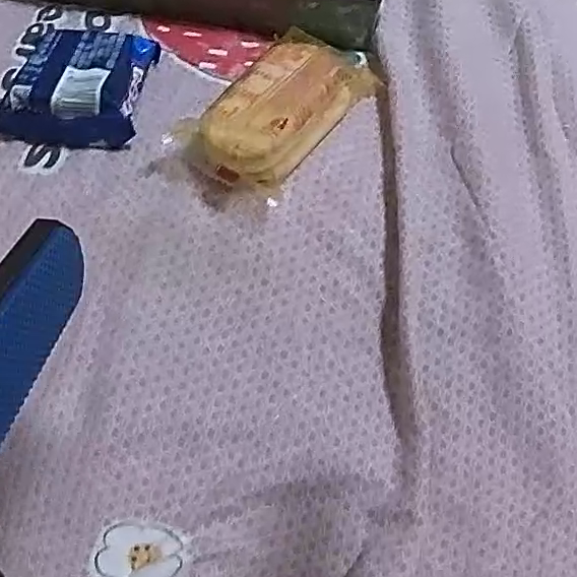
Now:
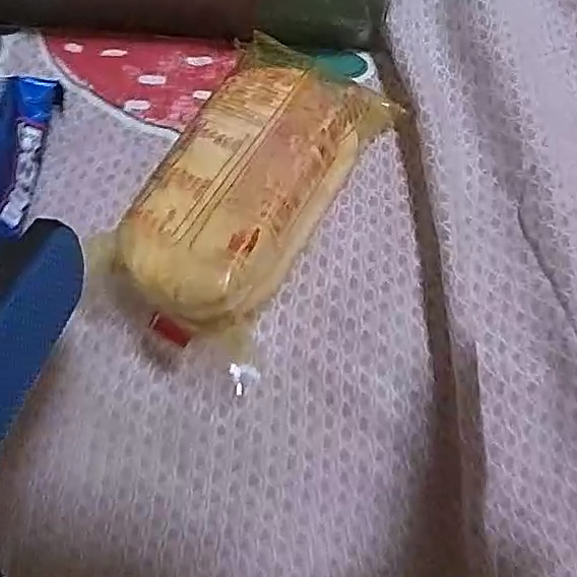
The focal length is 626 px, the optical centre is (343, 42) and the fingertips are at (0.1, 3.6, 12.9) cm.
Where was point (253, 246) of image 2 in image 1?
[284, 126]
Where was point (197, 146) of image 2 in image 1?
[251, 79]
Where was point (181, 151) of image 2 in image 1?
[241, 81]
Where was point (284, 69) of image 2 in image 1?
[308, 45]
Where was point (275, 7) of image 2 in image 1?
[304, 16]
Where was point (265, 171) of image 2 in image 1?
[293, 92]
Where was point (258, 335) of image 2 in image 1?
[277, 195]
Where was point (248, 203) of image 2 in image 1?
[283, 106]
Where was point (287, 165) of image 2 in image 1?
[306, 91]
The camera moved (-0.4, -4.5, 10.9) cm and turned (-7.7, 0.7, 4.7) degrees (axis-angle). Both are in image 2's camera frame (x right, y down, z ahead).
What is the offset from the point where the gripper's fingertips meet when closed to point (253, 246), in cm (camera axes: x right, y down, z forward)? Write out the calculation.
Match in image 1: (284, 126)
Lens distortion: small
Without the rotation = (284, 126) rotated by (7.7, -0.7, -4.7) degrees = (280, 46)
Disparity in y = 46 - 246 = -200 px
Pixels from centre = 46 - 42 = 4 px
Depth = (focal length * move down - pixels from centre * move ahead) / disparity = (626 * (-4.5) - 4 * 10.9) / (-200) = (-2817 - 43.6) / (-200) = -2860.6 / (-200) = 14.3 cm
Right of the camera ≈ -2.1 cm
Down from the camera ≈ 4.9 cm
Offset = (right, down, depth) - fingertips = (-2.1, 4.9, 14.3) - (0.1, 3.6, 12.9) = (-2.2, 1.3, 1.4) cm
Between the fingers? maybe
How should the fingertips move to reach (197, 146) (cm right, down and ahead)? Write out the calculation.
Match in image 1: (251, 79)
Lens distortion: small
Without the rotation = (251, 79) rotated by (7.7, -0.7, -4.7) degrees = (243, 3)
Disparity in y = 3 - 146 = -143 px
Pixels from centre = 3 - 42 = -39 px
Depth = (focal length * move down - pixels from centre * move ahead) / disparity = (626 * (-4.5) - (-39) * 10.9) / (-143) = (-2817 - (-425.1)) / (-143) = -2391.9 / (-143) = 16.7 cm
Right of the camera = (x - centre x) * depth / focal length = (197 - 343) * 16.7 / 626 = -3.9 cm
Down from the camera = (y - centre y) * depth / focal length = (146 - 42) * 16.7 / 626 = 2.8 cm
Offset = (right, down, depth) - fingertips = (-3.9, 2.8, 16.7) - (0.1, 3.6, 12.9) = (-4.0, -0.8, 3.8) cm
Between the fingers? no
